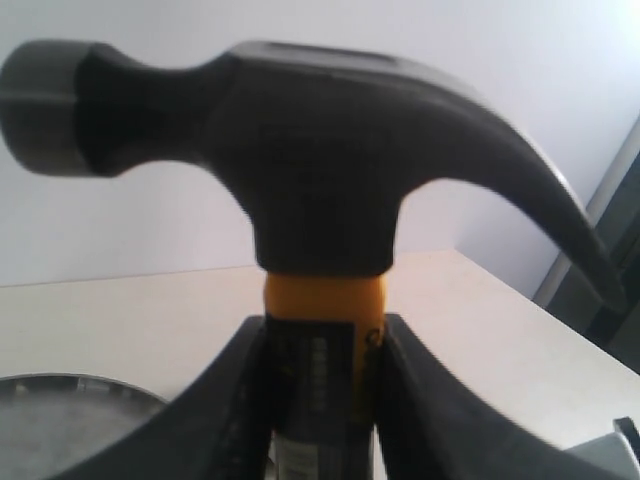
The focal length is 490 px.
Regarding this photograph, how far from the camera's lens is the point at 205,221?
0.587m

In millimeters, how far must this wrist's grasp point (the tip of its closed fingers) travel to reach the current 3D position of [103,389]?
344

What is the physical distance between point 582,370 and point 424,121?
785 mm

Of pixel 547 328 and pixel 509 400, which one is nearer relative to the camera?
pixel 509 400

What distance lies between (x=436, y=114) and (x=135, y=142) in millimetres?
47

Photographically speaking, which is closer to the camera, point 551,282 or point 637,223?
point 551,282

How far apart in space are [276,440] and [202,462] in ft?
0.152

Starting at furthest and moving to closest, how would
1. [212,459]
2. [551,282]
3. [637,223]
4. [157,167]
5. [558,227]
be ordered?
[637,223] → [551,282] → [157,167] → [558,227] → [212,459]

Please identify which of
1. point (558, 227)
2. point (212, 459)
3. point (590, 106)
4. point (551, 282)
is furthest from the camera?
point (551, 282)

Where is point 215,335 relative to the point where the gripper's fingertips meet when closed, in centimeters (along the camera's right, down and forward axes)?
(-11.0, 9.3, 40.3)

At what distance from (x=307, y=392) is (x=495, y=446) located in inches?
1.58

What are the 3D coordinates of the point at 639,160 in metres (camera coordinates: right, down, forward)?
(0.773, -0.138, 1.197)

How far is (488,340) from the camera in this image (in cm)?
71.1

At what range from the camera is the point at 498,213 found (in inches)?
40.22

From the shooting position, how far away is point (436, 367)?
8.9 cm

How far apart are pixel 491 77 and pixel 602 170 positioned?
609 mm

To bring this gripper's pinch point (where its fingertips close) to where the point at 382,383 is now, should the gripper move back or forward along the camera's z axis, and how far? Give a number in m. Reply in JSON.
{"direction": "back", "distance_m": 0.019}

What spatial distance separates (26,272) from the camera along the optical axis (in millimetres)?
493

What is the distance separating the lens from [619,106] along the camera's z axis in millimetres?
1067

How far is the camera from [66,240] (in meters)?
0.500

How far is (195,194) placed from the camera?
0.560 meters

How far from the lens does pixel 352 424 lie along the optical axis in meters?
0.100

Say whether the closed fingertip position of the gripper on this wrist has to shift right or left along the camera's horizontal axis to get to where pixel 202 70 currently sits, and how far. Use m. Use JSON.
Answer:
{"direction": "left", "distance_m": 0.020}

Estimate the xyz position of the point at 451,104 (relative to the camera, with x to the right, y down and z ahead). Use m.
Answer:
(0.021, -0.018, 0.076)

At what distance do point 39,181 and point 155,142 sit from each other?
1.456 ft

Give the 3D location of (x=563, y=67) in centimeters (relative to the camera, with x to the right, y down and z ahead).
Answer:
(42.5, -26.1, 86.1)

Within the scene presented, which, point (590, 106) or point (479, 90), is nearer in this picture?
point (479, 90)
